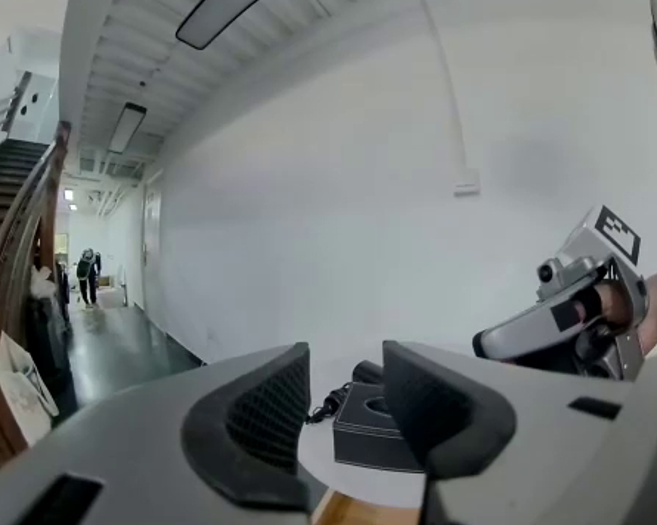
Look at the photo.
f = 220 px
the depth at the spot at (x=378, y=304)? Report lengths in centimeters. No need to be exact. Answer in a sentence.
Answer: In camera coordinates, the spot at (x=378, y=304) has a depth of 89 cm.
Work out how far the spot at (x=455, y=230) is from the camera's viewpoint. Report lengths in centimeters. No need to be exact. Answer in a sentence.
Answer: Measured from the camera, the spot at (x=455, y=230) is 71 cm away.
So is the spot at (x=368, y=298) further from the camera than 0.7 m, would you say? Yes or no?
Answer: yes
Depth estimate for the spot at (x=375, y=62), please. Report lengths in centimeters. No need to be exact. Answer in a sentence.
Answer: The depth of the spot at (x=375, y=62) is 79 cm.
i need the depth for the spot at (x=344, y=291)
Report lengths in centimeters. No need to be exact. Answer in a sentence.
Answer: Looking through the camera, the spot at (x=344, y=291) is about 97 cm away.
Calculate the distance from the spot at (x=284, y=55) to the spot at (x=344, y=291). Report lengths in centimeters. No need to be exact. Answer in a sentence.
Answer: The 3D distance between the spot at (x=284, y=55) and the spot at (x=344, y=291) comes to 156 cm.
